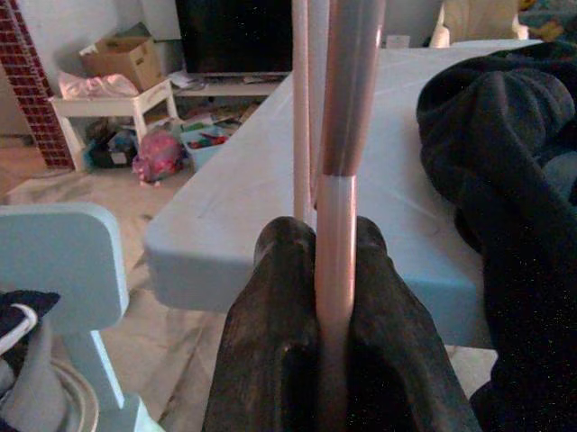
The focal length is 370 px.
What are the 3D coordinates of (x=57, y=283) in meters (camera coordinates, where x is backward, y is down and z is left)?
(-0.444, 0.083, 0.282)

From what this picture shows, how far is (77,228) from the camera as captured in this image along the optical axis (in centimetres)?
42.3

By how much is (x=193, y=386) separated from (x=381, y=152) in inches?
33.92

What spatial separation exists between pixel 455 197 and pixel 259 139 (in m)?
0.196

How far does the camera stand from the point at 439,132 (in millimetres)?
237

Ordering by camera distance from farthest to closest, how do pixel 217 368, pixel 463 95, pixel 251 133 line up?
pixel 251 133, pixel 463 95, pixel 217 368

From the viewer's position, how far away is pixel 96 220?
42.4cm

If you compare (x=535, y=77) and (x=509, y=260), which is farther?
(x=535, y=77)

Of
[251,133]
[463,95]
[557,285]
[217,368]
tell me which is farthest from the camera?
[251,133]

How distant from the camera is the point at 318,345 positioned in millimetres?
61

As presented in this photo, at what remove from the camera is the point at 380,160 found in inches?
11.12

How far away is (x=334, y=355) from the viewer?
0.062m

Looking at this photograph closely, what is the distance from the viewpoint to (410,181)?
0.252 meters

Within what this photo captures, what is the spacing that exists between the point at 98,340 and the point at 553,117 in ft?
2.004

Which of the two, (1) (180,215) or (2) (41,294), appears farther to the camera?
(2) (41,294)

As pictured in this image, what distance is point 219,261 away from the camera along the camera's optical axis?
7.66 inches

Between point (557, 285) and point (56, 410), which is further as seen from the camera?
point (56, 410)

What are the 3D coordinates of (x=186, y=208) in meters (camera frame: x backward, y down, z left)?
(-0.235, -0.004, 0.066)

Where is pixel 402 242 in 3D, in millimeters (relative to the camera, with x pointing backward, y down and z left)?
(-197, 15, -61)

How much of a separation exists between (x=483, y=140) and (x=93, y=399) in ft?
1.678

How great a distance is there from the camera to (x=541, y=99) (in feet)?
0.705

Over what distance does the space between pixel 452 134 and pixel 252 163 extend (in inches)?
5.79

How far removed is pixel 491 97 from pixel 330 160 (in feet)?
0.589
